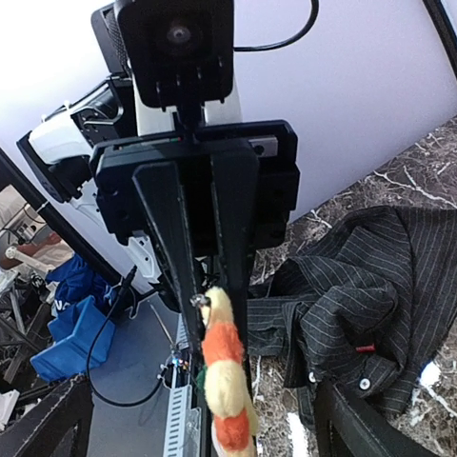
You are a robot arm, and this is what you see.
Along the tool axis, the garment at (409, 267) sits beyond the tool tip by 9.6 inches.
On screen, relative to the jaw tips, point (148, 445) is lower.
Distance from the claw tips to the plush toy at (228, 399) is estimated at 0.6 inches.
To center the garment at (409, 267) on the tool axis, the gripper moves 10.4 inches to the right and 4.4 inches down.
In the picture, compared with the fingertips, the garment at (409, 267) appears higher.
